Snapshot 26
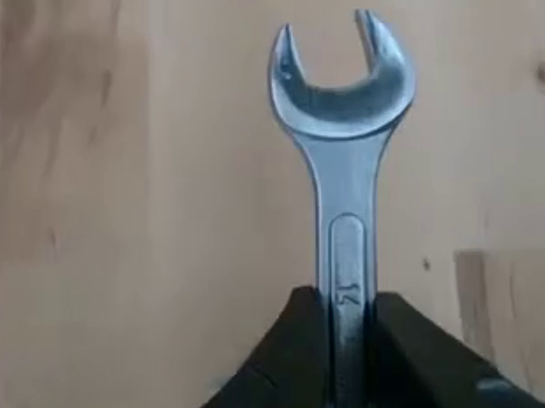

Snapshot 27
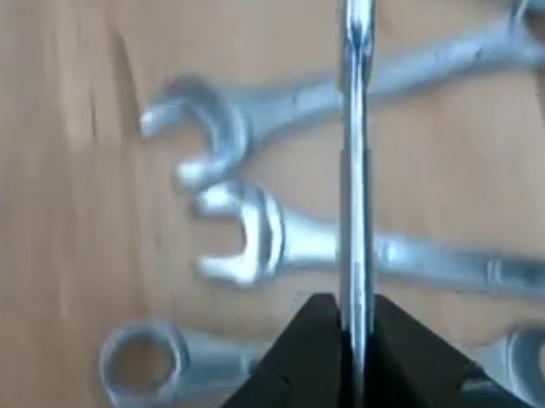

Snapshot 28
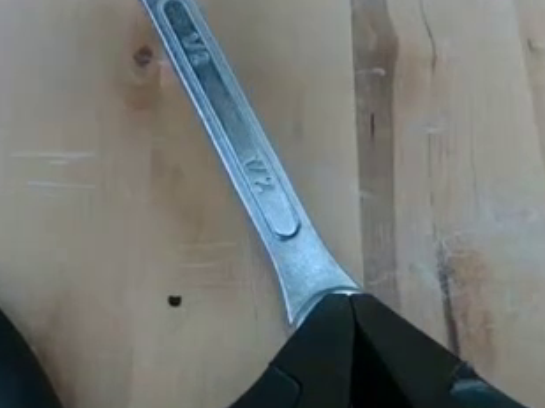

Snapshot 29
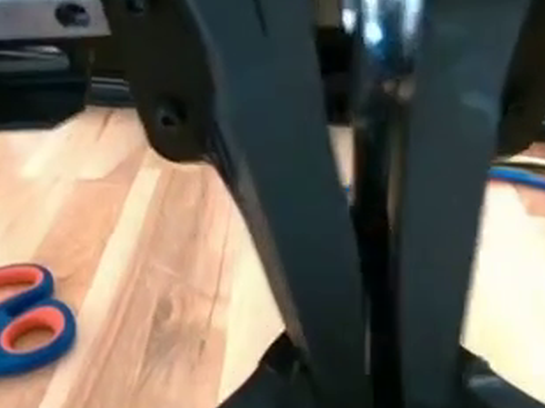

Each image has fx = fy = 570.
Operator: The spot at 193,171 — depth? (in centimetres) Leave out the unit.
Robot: 46.3
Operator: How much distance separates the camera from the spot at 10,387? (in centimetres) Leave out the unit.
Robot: 29.3
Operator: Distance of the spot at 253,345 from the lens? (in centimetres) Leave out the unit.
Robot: 32.3
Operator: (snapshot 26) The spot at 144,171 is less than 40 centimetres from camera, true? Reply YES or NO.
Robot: YES
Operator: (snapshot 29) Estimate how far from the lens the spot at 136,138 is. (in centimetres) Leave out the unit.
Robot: 50.2
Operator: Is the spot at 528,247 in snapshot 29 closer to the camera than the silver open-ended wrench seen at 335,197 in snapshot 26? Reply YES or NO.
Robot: NO
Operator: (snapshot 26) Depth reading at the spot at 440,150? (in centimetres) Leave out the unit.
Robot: 17.9
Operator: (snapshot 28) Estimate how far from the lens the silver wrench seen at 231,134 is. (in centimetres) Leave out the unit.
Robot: 11.2
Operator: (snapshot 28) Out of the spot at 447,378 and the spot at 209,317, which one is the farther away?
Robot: spot at 209,317
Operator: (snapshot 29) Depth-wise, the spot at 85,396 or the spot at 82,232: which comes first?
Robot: spot at 85,396
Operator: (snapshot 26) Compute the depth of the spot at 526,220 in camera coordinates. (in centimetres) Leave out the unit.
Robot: 17.7
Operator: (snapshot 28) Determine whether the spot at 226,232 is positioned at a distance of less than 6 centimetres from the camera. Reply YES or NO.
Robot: NO
